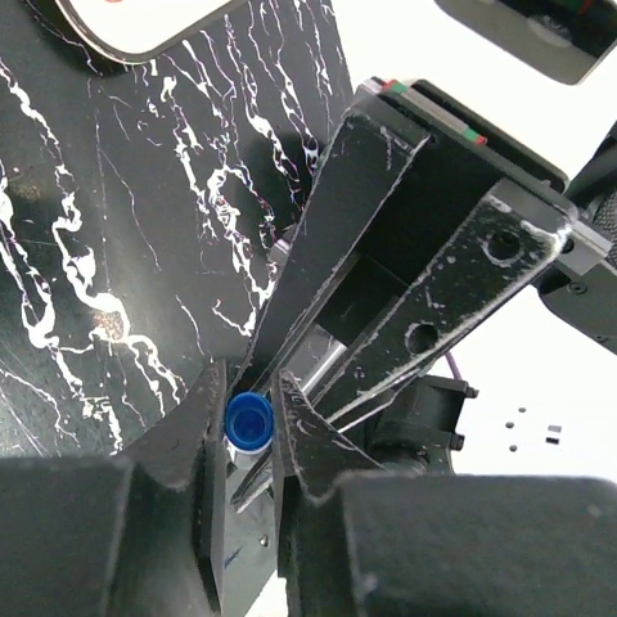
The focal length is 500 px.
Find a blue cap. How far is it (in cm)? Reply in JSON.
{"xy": [248, 417], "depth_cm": 12.5}
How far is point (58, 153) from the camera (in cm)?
30.3
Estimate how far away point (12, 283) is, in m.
0.283
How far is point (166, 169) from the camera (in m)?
0.366
